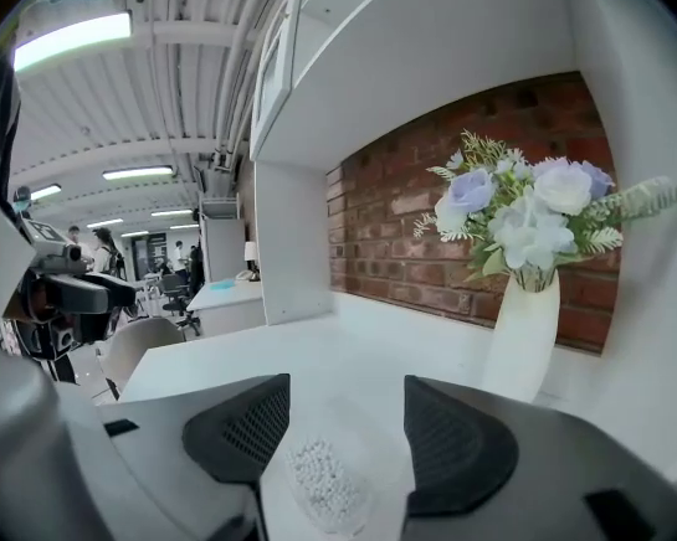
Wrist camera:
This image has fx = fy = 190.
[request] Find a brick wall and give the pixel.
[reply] x=389, y=236
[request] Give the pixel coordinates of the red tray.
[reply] No red tray in view, so I can't say.
